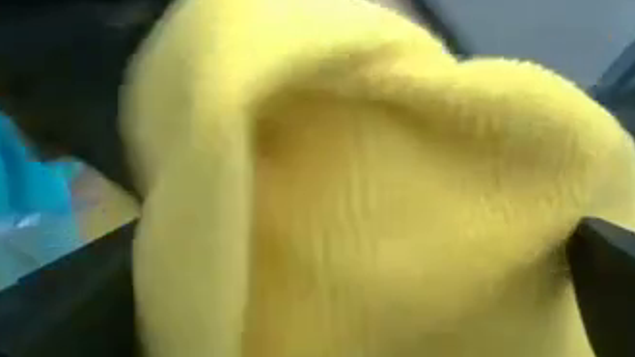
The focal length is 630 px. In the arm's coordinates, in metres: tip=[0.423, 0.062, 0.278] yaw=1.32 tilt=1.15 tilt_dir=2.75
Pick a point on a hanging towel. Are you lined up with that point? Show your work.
Hanging towel: at (358, 220)
Where the gripper would land, going straight down: (383, 233)
Gap right in the image ≈ -0.010 m
Gap up in the image ≈ -0.009 m (measured parallel to the ground, though from here the point appears above the landing spot)
Image right, in the arm's axes = (cos(yaw), sin(yaw)) = (cos(1.32), sin(1.32)) = (0.248, 0.969)
Image up, in the arm's axes = (-sin(yaw), cos(yaw)) = (-0.969, 0.248)
Move = gap right × image right + gap up × image up = -0.010 × (0.248, 0.969) + (-0.009) × (-0.969, 0.248) = (0.006, -0.012) m
Goal = tip + move = (0.423, 0.062) + (0.006, -0.012) = (0.429, 0.050) m
Length of the move = √(0.006² + (-0.012)²) = 0.013 m
Lined up (within 0.02 m)? 0.013 < 0.02, so yes
